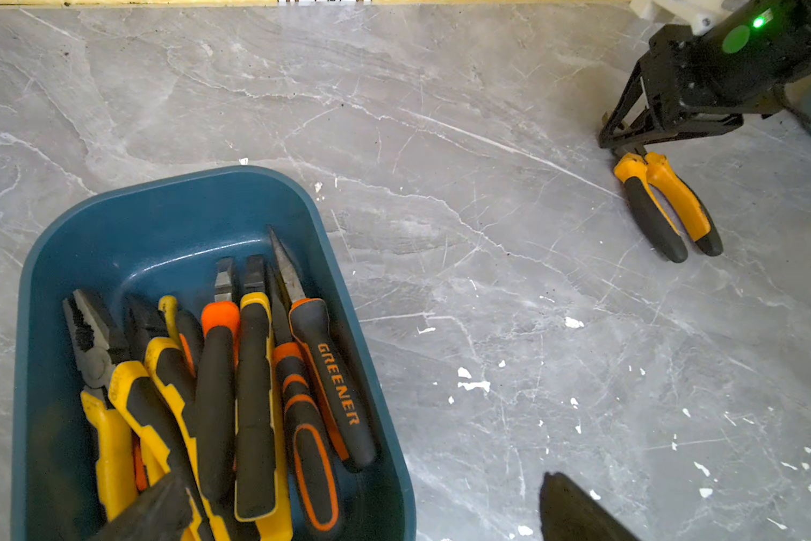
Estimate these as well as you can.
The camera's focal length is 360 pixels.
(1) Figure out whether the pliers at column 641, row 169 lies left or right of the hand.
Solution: right
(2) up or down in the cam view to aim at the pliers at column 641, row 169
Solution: up
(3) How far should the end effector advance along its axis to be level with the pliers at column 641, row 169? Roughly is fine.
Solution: 28 cm
